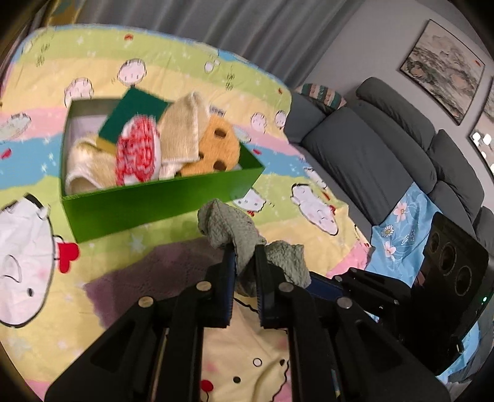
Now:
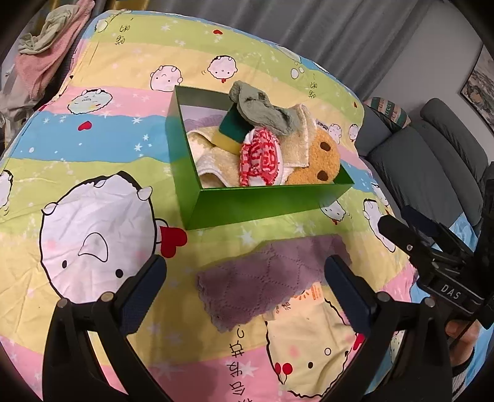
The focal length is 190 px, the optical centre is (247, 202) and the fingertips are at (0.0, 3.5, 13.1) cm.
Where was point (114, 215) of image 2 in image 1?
[21, 237]
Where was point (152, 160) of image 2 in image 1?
[53, 179]
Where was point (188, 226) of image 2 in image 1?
[76, 239]
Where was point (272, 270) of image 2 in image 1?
[153, 277]
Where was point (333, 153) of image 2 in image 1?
[229, 139]
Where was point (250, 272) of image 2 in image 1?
[132, 281]
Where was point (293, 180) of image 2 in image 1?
[184, 175]
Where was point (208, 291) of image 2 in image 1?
[97, 304]
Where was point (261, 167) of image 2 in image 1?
[136, 165]
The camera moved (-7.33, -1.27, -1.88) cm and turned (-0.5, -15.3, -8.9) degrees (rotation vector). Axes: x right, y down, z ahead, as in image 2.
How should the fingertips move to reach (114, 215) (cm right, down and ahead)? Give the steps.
In image 1: (21, 237)
Lens distortion: too large to triangulate
Depth ≈ 16.2 cm
Right of the camera ≈ -14.0 cm
Down from the camera ≈ 1.4 cm
From the fingertips = (right, down, depth) - fingertips = (-14.0, 1.4, 16.2) - (0.0, 3.5, 13.1) = (-14.0, -2.1, 3.1) cm
If I closed now, would that point be between the fingertips? no
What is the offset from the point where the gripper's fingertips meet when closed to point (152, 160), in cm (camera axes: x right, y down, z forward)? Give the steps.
In image 1: (53, 179)
Lens distortion: too large to triangulate
Depth ≈ 22.3 cm
Right of the camera ≈ -12.5 cm
Down from the camera ≈ -5.4 cm
From the fingertips = (right, down, depth) - fingertips = (-12.5, -5.4, 22.3) - (0.0, 3.5, 13.1) = (-12.5, -8.9, 9.2) cm
If I closed now, would that point be between the fingertips? no
